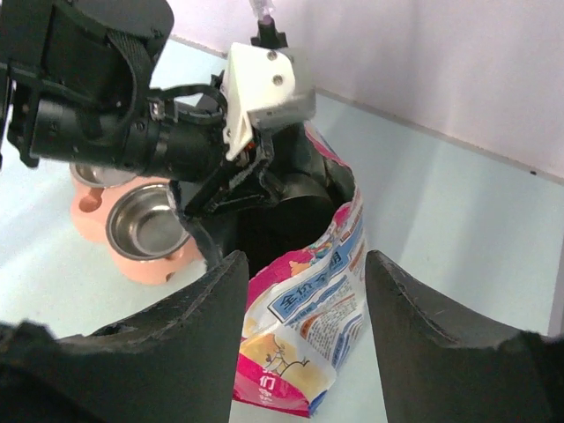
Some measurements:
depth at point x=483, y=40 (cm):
55
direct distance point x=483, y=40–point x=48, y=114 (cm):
58
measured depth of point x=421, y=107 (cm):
70
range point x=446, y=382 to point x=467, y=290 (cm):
57
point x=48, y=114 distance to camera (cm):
23
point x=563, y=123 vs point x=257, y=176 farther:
point x=563, y=123
